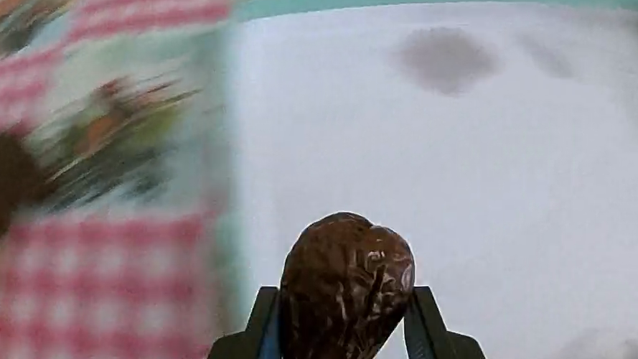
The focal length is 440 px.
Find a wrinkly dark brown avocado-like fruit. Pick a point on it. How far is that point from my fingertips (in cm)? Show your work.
Where the fingertips would meet: at (343, 308), depth ≈ 12.9 cm
Wrinkly dark brown avocado-like fruit: at (348, 275), depth ≈ 10.3 cm
Forward = object depth - fingertip depth = 10.3 - 12.9 = -2.6 cm
Right of the fingertips ≈ 0.1 cm
Down from the fingertips ≈ -1.6 cm
Straight-line distance = √(forward² + right² + down²) = √((-2.6)² + 0.1² + (-1.6)²) = 3.1 cm
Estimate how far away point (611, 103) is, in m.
0.234
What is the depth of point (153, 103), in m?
0.233
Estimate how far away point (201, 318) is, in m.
0.184
